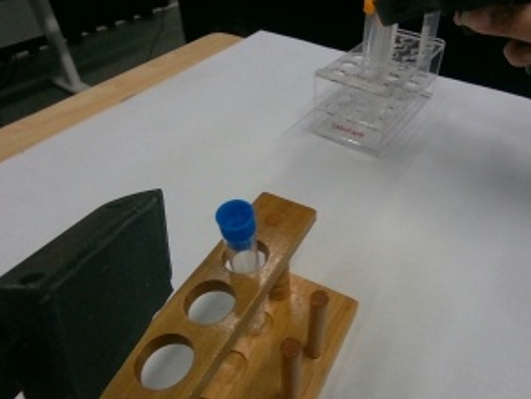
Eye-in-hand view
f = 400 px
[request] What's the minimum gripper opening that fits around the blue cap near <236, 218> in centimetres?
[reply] 1.6
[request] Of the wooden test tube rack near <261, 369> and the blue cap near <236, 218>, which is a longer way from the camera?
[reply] wooden test tube rack
